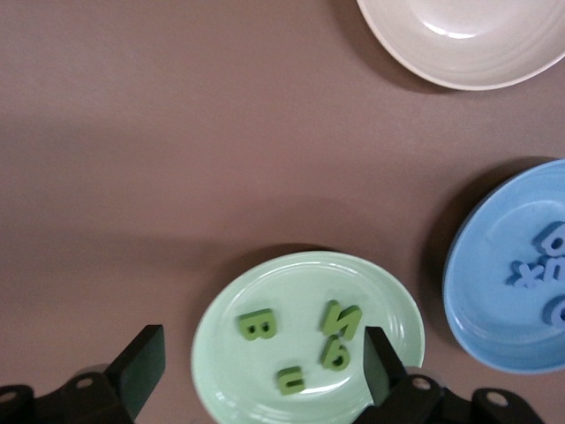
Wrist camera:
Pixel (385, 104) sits 26.7 centimetres from the camera.
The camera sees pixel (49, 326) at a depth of 28.8 centimetres.
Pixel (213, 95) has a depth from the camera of 25.4 centimetres.
